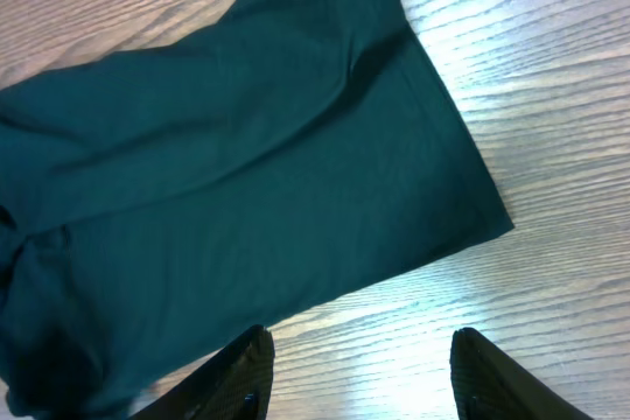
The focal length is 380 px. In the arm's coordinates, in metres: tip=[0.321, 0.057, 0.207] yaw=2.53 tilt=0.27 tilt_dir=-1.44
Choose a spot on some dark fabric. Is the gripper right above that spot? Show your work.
Dark fabric: at (238, 169)
Where the gripper would land: (411, 191)
Error right in the image: about -0.150 m
Error up in the image: about 0.013 m
Image right, in the arm's axes = (cos(yaw), sin(yaw)) = (cos(2.53), sin(2.53)) = (-0.819, 0.574)
Image up, in the arm's axes = (-sin(yaw), cos(yaw)) = (-0.574, -0.819)
Move = error right * image right + error up * image up = -0.150 * (-0.819, 0.574) + 0.013 * (-0.574, -0.819) = (0.115, -0.097) m
Goal = tip + move = (0.321, 0.057) + (0.115, -0.097) = (0.436, -0.040) m
Length of the move = sqrt(0.115^2 + (-0.097)^2) = 0.150 m
Lined up (within 0.02 m)? 0.150 >= 0.02, so no
